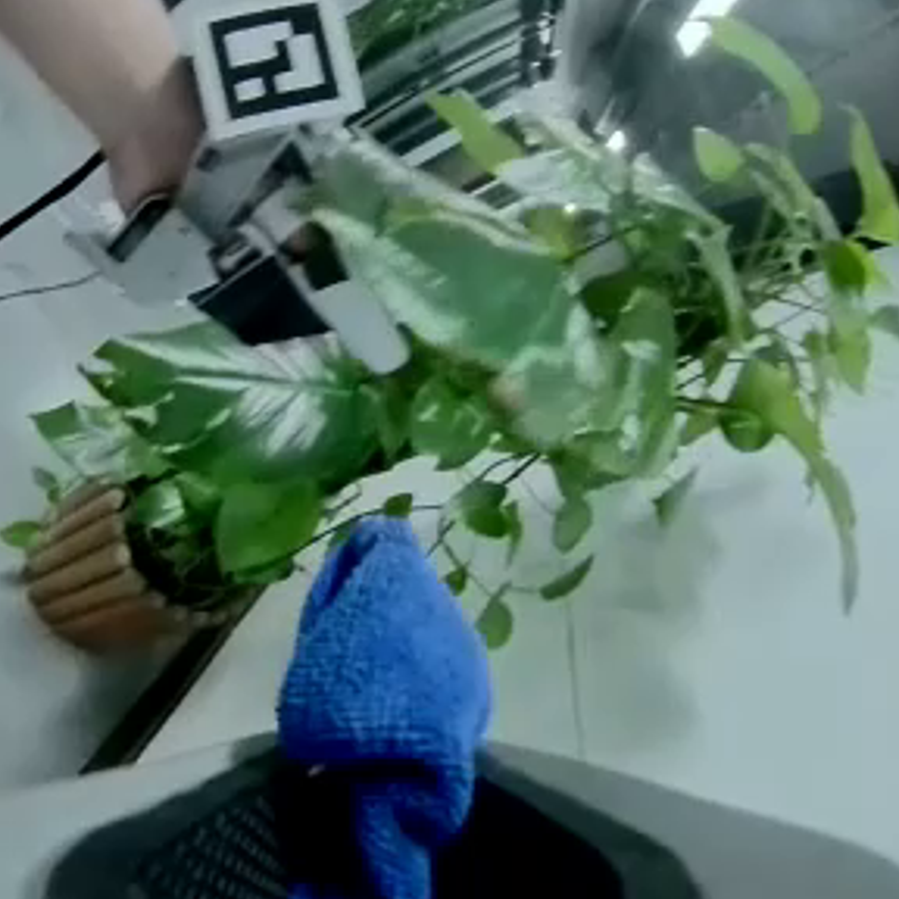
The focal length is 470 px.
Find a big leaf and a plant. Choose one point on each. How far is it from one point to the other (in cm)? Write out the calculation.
Big leaf: at (232, 410), depth: about 40.8 cm
Plant: at (647, 307), depth: about 28.8 cm
Gap across the image: about 32.4 cm
Depth gap = 40.8 - 28.8 = 12.0 cm
Straight-line distance = sqrt(gap across the image^2 + depth gap^2) = sqrt(32.4^2 + 12.0^2) = 34.6 cm
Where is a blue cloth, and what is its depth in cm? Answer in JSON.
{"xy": [382, 707], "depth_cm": 7.6}
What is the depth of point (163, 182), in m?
0.190
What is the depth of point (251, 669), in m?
0.997
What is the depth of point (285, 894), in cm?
8.4
